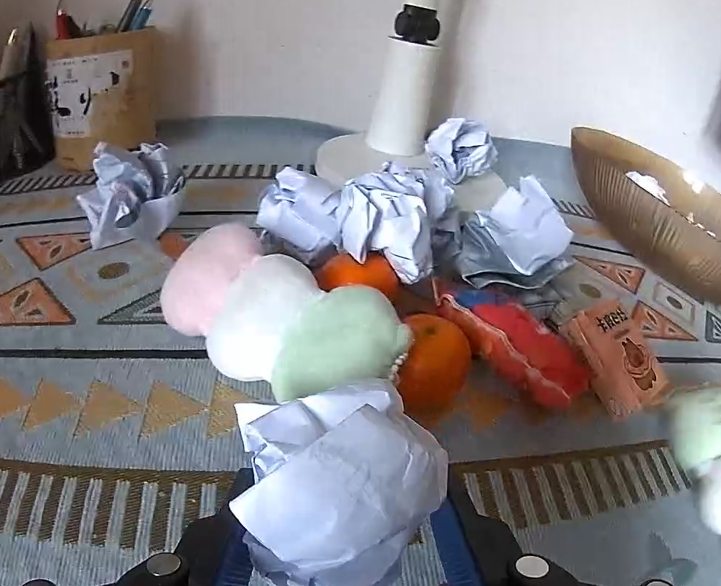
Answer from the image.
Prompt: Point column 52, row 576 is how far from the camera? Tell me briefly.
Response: Close to 95 mm.

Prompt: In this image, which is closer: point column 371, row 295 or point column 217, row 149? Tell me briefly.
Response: That would be point column 371, row 295.

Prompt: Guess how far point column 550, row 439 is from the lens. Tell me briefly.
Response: It's roughly 173 mm from the lens.

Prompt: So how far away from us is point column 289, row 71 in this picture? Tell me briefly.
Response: Maybe 387 mm.

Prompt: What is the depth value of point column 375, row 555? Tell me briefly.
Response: About 81 mm.

